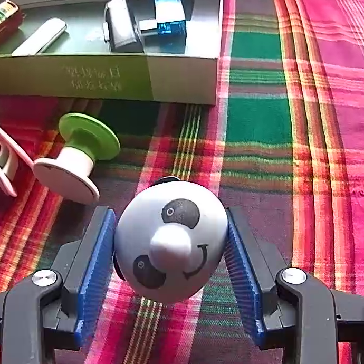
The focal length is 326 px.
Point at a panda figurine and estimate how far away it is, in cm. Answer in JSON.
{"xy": [171, 247], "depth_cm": 9.9}
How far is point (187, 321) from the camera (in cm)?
11.3
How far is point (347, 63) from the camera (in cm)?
20.5
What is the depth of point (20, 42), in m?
0.257
